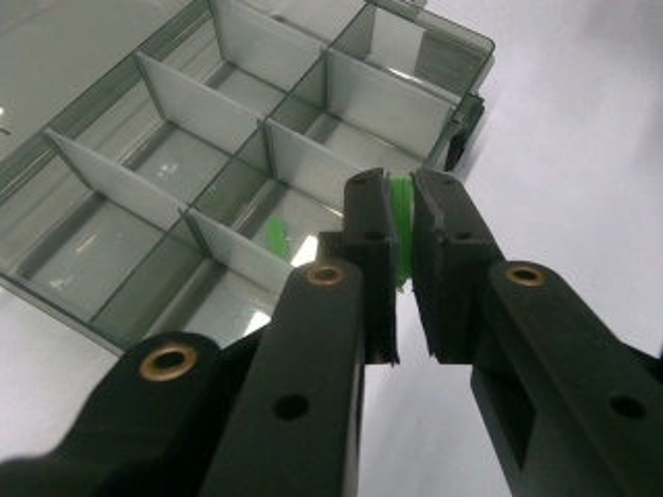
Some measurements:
* **closest between the spot at (423, 276) and the spot at (394, 59):** The spot at (423, 276)
* **distant one of the spot at (206, 375), the spot at (61, 270):** The spot at (61, 270)
* **direct distance the spot at (423, 276)–the spot at (123, 104):** 19.8 cm
* **estimated depth of the spot at (274, 71):** 23.2 cm
